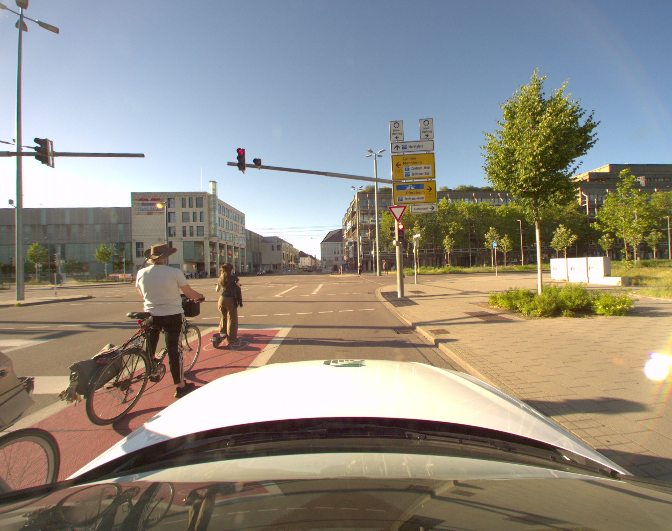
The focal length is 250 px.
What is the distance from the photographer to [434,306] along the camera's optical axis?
8362mm

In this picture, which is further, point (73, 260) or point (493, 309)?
point (73, 260)

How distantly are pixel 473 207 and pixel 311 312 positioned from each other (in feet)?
195

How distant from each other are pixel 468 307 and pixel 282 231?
32138 mm

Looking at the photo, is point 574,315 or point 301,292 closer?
point 574,315

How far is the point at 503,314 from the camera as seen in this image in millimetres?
6469

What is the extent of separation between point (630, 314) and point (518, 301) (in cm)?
211

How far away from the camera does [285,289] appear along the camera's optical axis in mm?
17038

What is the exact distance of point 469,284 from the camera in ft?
50.2

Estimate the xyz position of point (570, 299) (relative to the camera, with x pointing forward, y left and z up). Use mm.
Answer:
(6422, -5867, -888)

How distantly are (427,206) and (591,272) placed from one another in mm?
10774

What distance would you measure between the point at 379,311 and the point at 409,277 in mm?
19035

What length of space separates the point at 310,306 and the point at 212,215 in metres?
62.7

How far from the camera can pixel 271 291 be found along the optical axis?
15654 millimetres

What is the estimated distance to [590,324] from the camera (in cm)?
519

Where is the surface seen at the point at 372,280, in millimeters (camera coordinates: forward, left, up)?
(22928, -2905, -1494)

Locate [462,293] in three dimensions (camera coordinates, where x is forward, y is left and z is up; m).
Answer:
(11.43, -5.54, -1.30)

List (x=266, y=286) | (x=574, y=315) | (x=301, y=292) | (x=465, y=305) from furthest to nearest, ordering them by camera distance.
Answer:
(x=266, y=286)
(x=301, y=292)
(x=465, y=305)
(x=574, y=315)

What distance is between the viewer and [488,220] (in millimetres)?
57676

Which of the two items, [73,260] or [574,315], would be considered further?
[73,260]

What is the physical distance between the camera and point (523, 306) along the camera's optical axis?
6598 mm

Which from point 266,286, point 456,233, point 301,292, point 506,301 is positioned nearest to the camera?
point 506,301

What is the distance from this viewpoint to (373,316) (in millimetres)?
7415
